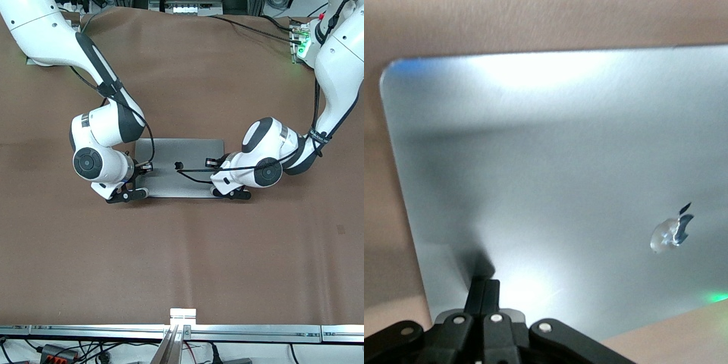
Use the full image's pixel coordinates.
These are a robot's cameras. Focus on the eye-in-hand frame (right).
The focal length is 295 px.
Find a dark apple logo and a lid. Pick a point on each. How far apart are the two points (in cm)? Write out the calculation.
Dark apple logo: pixel (672, 231), depth ≈ 19.8 cm
Lid: pixel (563, 167), depth ≈ 14.5 cm
Gap in the image plane ≈ 9.5 cm
Depth gap = 19.8 − 14.5 = 5.3 cm
Total distance = √(gap in the image plane² + depth gap²) = √(9.5² + 5.3²) = 10.9 cm
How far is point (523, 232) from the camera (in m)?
0.158
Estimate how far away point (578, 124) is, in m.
0.136
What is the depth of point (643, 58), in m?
0.130
